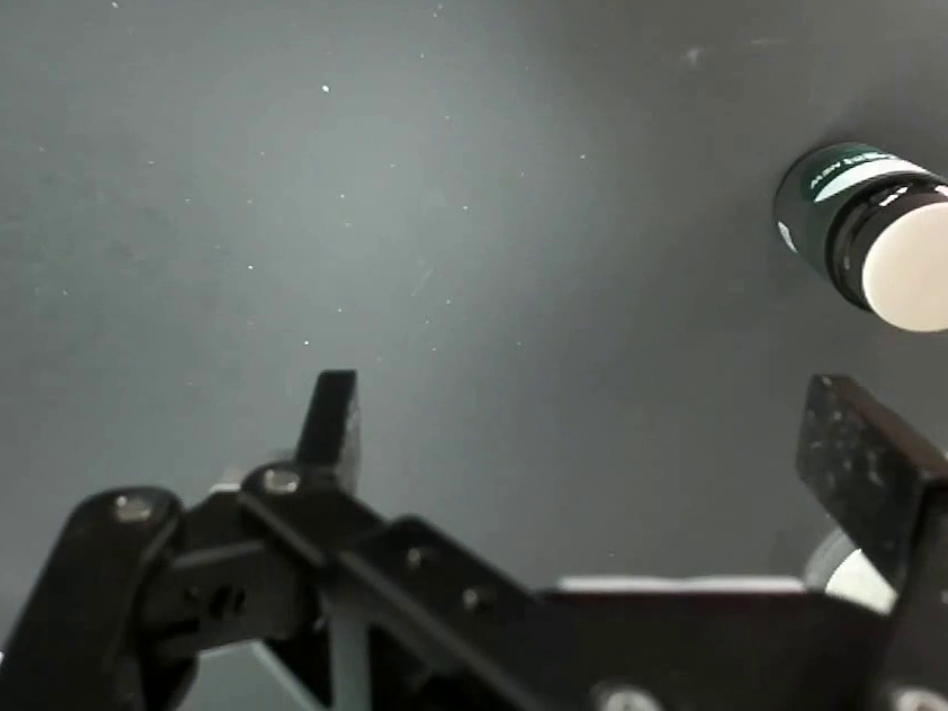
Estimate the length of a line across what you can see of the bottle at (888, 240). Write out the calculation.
True span ≈ 6.6 cm
Endpoints: (854, 303), (927, 170)
Span in pixels = √((927 - 854)² + (303 - 170)²) = 152 px
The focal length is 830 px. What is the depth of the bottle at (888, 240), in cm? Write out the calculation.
Distance = focal length × true span / span in pixels = 830 × 6.6 / 152 = 36.0 cm
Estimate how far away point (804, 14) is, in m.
0.411
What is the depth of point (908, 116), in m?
0.424
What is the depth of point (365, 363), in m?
0.506
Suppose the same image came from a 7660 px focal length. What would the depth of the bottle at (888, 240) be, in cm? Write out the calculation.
Distance = focal length × true span / span in pixels = 7660 × 6.6 / 152 = 332.6 cm
